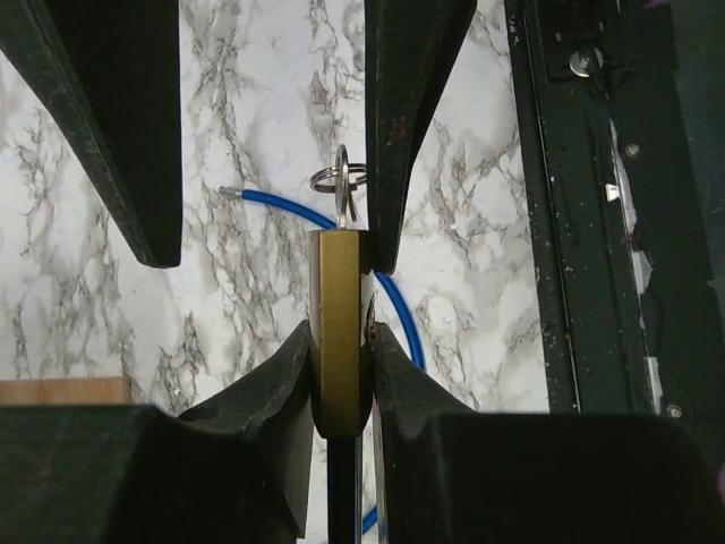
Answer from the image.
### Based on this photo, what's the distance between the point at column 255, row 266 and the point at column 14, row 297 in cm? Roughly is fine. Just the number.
34

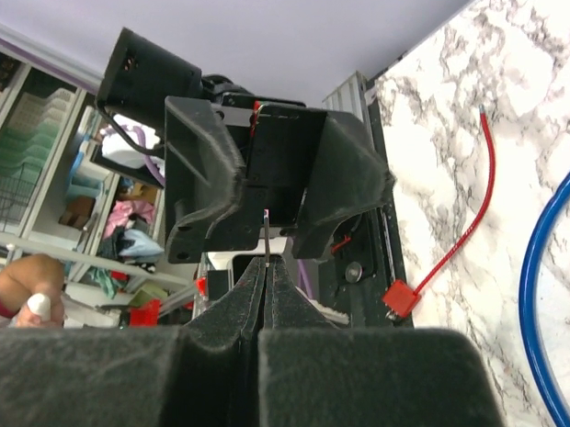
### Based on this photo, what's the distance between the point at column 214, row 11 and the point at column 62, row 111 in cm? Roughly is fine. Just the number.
208

